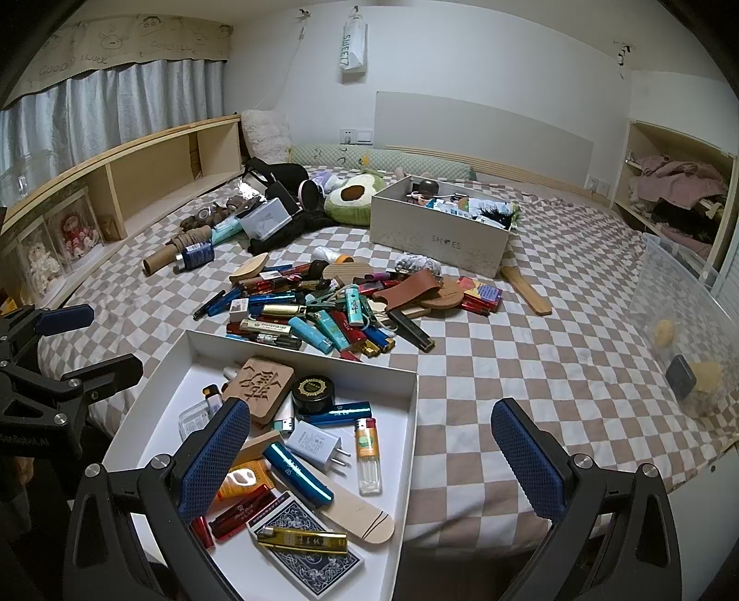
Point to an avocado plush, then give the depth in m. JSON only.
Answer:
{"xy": [354, 198], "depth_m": 0.680}

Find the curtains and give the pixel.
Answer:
(116, 106)

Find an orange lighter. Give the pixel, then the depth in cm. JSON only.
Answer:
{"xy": [368, 456], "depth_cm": 26.2}

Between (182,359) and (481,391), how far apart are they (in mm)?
398

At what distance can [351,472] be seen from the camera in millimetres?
256

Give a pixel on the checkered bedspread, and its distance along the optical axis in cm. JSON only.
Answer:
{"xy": [531, 352], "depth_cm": 39.2}

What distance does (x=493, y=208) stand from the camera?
59.1 cm

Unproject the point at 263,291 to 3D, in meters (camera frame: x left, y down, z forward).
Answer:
(0.191, -0.047, 0.475)

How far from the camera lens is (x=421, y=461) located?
10.51 inches

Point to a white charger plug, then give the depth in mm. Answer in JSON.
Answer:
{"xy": [317, 444], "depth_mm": 255}

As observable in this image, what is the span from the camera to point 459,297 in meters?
0.457

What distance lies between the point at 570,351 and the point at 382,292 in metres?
0.334

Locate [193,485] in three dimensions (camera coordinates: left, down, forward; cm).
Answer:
(5.2, 4.9, 6.0)

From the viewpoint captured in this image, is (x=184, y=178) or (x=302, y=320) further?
(x=184, y=178)

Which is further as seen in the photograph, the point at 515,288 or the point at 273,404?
the point at 515,288

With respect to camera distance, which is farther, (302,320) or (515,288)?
(515,288)

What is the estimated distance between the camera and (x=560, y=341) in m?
0.407

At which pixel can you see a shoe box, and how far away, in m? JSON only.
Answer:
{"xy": [439, 230], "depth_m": 0.562}

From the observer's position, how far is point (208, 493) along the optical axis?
0.068 meters

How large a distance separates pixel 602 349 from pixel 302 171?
3.088ft

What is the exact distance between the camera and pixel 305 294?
47.3 centimetres

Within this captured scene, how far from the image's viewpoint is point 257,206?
2.145ft

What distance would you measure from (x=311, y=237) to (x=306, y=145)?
0.857 meters
